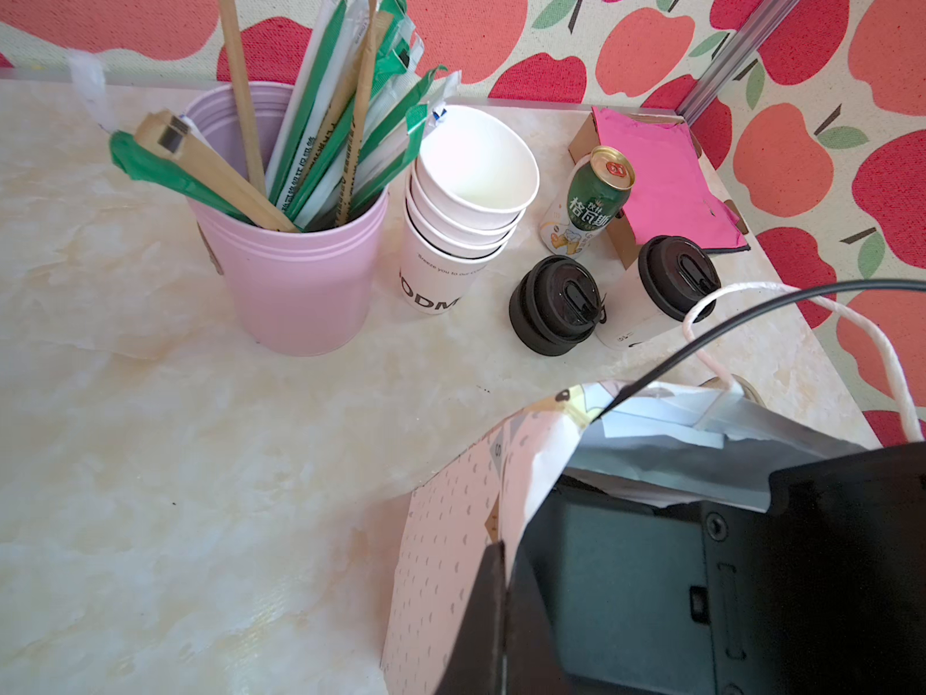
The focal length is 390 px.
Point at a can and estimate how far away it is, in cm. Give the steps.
Pixel: (583, 208)
Opposite edges: (565, 188), (611, 219)
Apparent size = √((611 − 565)² + (219 − 188)²) = 55 px
Actual size ≈ 5.8 cm
Distance from the camera = focal length × actual size ÷ apparent size = 390 × 5.8 ÷ 55 = 41.1 cm
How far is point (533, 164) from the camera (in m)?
0.287
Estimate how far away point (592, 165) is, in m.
0.393
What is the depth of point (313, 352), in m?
0.329
